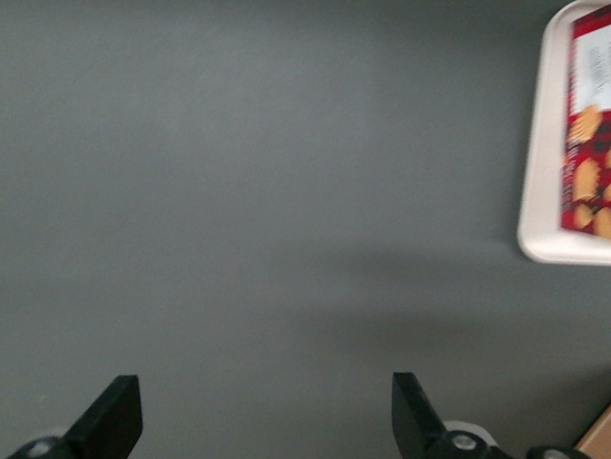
Input: Tell me if the surface at (57,139) is farther away than the surface at (604,150). Write 1 for yes and 0 for no.
Output: 1
Input: What's the straight distance from the surface at (423,232) over to the surface at (19,304)? Round it. Reply in plain English.
Output: The Euclidean distance from the surface at (423,232) to the surface at (19,304) measures 20 inches.
Input: What is the direct line distance between the surface at (252,26) and the surface at (494,274)? Round it. Reply in plain English.
Output: Going straight from the surface at (252,26) to the surface at (494,274) covers 15 inches.
Input: How far off is the surface at (423,232) from whoever took this picture? Round it. Reply in plain English.
Output: Looking through the camera, the surface at (423,232) is about 19 inches away.
Input: How far is the surface at (153,188) from me, looking through this camera? Round it. Reply in plain English.
Output: As far as I can tell, the surface at (153,188) is 19 inches from the camera.
Input: In this picture, how far from the camera is the surface at (494,274)? Round it. Reply in plain English.
Output: Looking through the camera, the surface at (494,274) is about 19 inches away.
